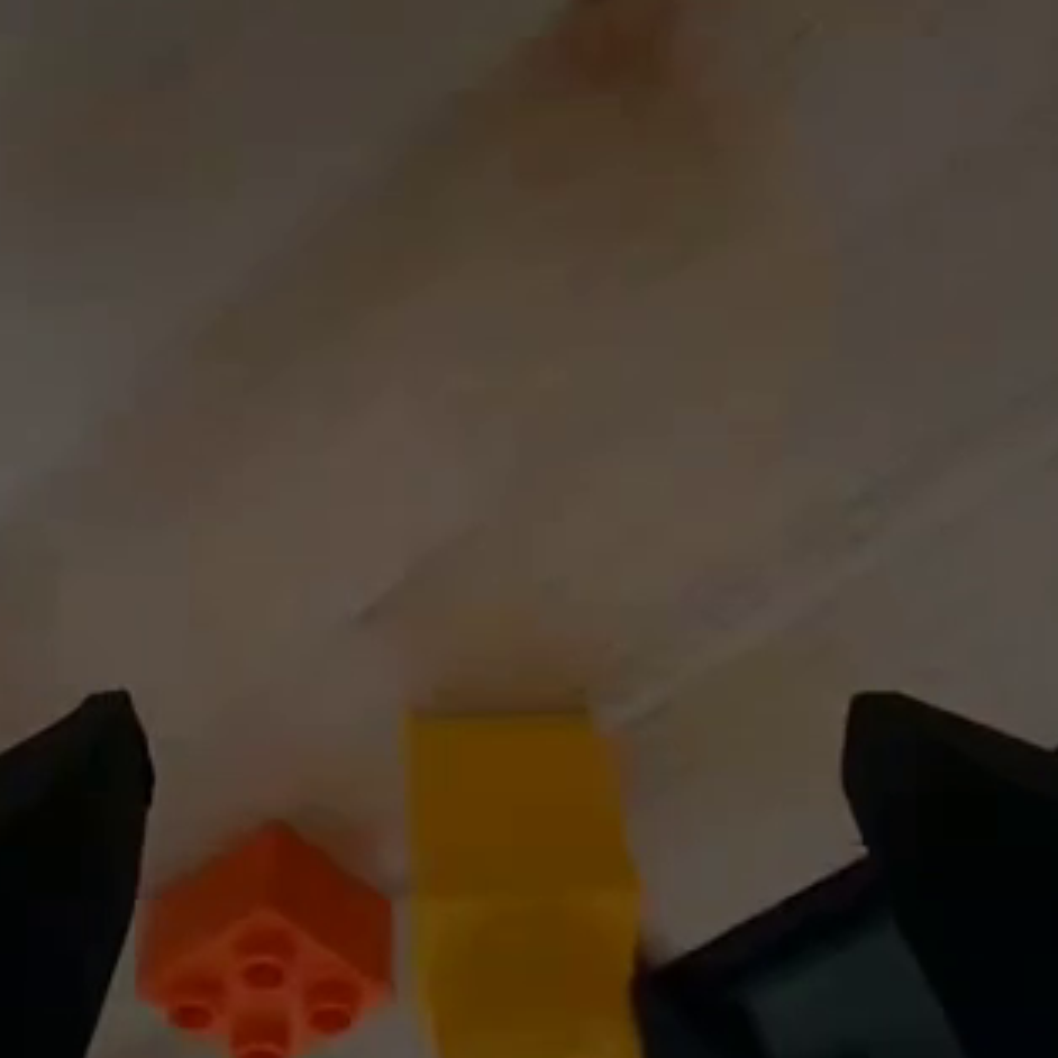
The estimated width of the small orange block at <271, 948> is 0.038 m.
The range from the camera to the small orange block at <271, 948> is 0.175 m.
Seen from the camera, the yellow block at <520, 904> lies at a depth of 0.149 m.
